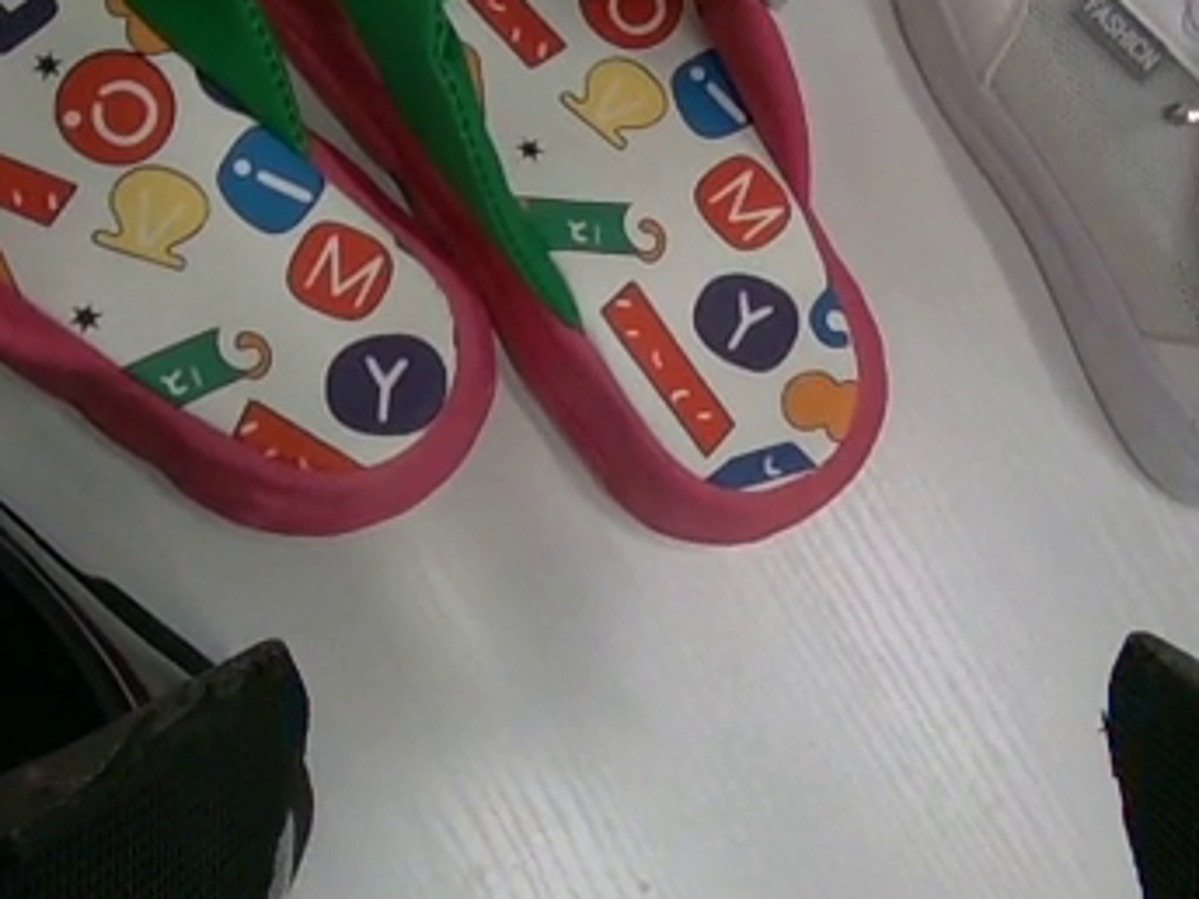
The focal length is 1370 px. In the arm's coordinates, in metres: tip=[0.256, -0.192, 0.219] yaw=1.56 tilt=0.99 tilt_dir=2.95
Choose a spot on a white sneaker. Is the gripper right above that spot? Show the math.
White sneaker: at (1117, 36)
Where the gripper would land: (501, 647)
Gap right in the image ≈ 0.150 m
Gap up in the image ≈ 0.155 m
Image right, in the arm's axes = (cos(yaw), sin(yaw)) = (cos(1.56), sin(1.56)) = (0.011, 1.000)
Image up, in the arm's axes = (-sin(yaw), cos(yaw)) = (-1.000, 0.011)
Move = gap right · image right + gap up · image up = 0.150 · (0.011, 1.000) + 0.155 · (-1.000, 0.011) = (-0.153, 0.152) m
Target = tip + move = (0.256, -0.192) + (-0.153, 0.152) = (0.103, -0.040) m
Distance to move = √((-0.153)² + 0.152²) = 0.216 m
Lined up (within 0.02 m)? 0.216 ≥ 0.02, so no
